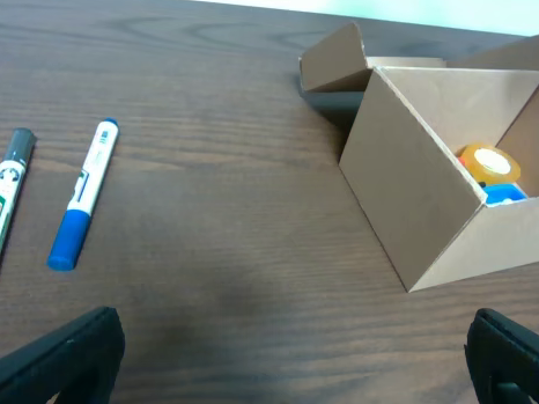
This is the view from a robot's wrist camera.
Distance from the fingertips to the box seen at column 434, row 109: 303 mm.
The white marker seen at column 76, row 218 lies to the gripper's left.
In this image, the depth of the white marker seen at column 76, row 218 is roughly 241 mm.
